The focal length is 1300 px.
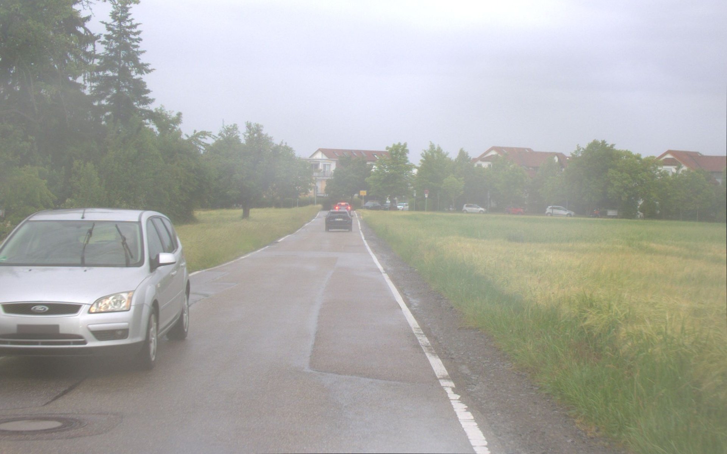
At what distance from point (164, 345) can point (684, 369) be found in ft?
17.5

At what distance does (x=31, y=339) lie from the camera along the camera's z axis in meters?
11.9

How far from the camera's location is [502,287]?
66.0ft

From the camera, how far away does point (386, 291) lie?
2359 centimetres

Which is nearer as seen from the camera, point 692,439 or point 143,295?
point 692,439

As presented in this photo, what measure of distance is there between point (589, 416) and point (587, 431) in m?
0.25

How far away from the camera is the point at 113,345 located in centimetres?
1192

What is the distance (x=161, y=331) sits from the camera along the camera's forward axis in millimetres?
12156

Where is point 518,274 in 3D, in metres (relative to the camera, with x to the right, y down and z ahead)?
(2.40, 0.78, 19.80)

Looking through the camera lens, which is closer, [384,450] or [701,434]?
[701,434]

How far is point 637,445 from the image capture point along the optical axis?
7.82 m

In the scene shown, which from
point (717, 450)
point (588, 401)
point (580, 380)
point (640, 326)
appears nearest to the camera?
point (717, 450)

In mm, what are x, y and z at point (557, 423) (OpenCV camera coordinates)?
(1413, 1436, 9315)

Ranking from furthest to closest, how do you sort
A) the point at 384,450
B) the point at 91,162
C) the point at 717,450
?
1. the point at 91,162
2. the point at 384,450
3. the point at 717,450

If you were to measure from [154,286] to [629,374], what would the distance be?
4.76 meters

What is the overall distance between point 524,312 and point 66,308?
6.46 meters

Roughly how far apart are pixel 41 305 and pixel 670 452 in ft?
21.5

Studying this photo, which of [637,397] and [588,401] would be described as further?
[588,401]

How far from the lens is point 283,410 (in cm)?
980

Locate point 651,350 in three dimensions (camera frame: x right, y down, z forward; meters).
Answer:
(2.13, 0.93, 9.54)

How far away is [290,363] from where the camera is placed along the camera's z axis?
1278cm

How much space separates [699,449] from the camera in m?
7.16

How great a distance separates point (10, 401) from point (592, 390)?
15.0 ft
